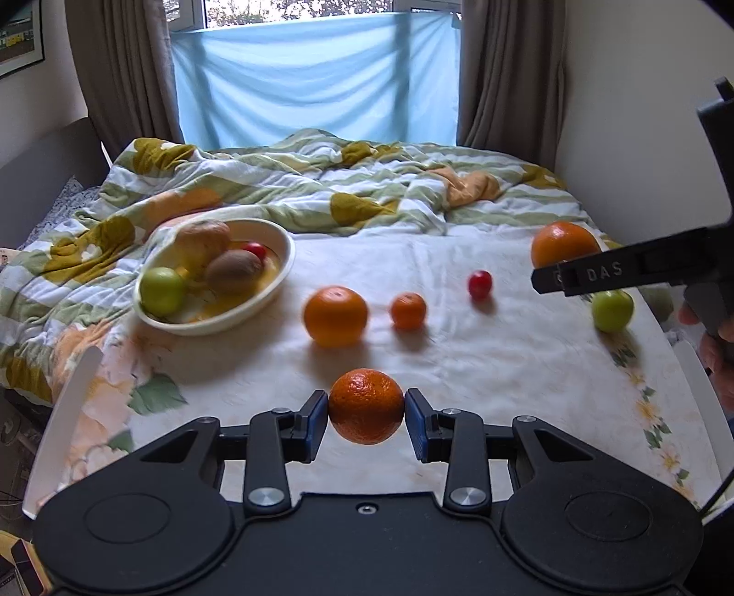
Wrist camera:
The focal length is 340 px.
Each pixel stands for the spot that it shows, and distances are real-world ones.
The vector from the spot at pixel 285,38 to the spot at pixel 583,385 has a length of 1.58 m.
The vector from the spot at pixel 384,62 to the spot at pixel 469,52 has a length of 0.37 m.
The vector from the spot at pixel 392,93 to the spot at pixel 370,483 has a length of 1.53 m.
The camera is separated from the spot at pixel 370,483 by 0.22 m.
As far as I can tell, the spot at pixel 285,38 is 1.05 m from the camera.
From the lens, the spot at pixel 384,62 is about 1.16 m away.
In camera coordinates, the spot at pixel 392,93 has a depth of 1.27 m.
